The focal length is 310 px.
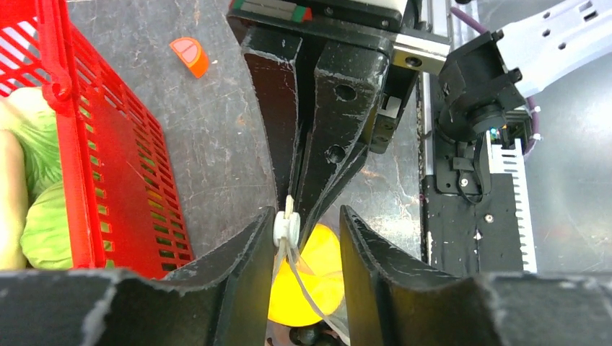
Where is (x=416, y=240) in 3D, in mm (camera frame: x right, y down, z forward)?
(137, 86, 405)

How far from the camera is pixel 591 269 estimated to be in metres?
0.370

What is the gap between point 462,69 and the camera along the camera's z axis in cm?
32.0

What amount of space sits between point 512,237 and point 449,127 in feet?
0.525

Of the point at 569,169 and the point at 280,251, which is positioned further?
the point at 569,169

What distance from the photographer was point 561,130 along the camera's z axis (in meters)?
0.425

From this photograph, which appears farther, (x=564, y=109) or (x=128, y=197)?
(x=564, y=109)

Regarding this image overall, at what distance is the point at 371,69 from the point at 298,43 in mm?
26

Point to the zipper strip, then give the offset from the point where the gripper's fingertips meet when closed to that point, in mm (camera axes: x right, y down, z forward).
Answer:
(286, 228), offset (-9, 7, -4)

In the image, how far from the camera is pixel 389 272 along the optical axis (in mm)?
74

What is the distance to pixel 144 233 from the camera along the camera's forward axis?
307 millimetres

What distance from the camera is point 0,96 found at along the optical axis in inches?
14.22

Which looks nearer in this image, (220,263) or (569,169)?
(220,263)

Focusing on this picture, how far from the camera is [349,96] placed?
10.9cm

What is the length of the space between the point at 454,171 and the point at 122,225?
0.390m

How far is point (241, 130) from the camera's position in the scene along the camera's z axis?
0.480 meters

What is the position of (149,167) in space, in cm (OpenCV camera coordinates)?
(-19.7, -0.8, 37.8)

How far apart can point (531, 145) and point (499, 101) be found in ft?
0.531
